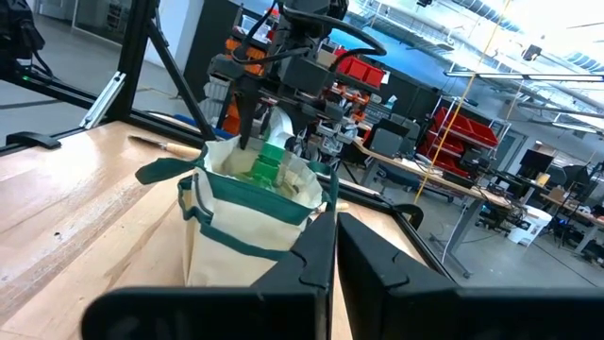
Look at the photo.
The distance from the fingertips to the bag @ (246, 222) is 16.2 centimeters.
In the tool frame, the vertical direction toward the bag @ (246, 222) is down.
